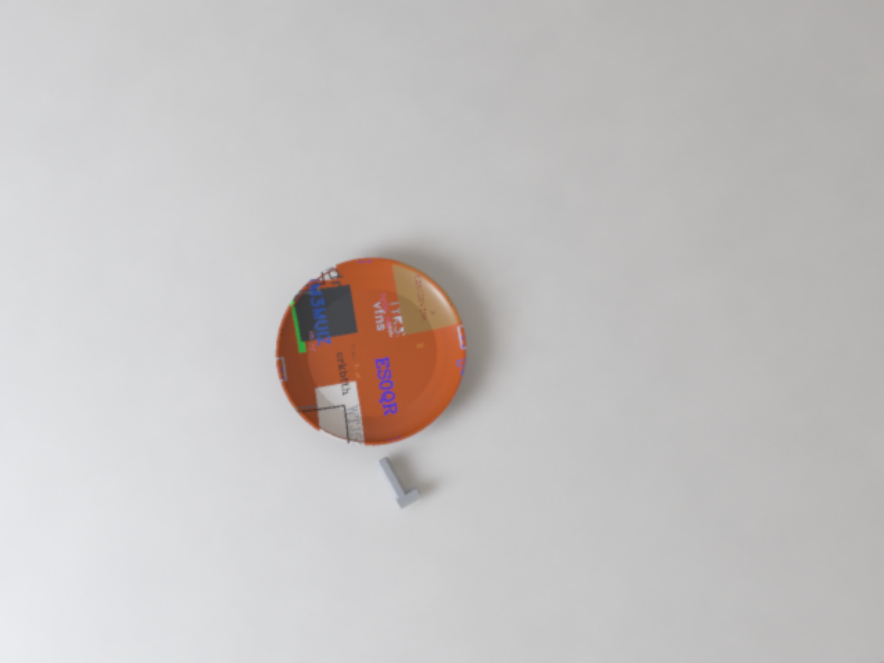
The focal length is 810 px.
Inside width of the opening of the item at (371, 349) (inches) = 5.3
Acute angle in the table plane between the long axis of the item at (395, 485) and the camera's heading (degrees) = 28
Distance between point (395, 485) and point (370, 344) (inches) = 4.1
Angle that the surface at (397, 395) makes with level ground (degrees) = 0
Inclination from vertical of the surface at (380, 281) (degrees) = 68
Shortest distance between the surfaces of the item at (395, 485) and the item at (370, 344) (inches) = 0.4
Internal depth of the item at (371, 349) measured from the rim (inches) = 0.4
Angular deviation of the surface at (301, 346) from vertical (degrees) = 70
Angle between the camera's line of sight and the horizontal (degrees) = 79
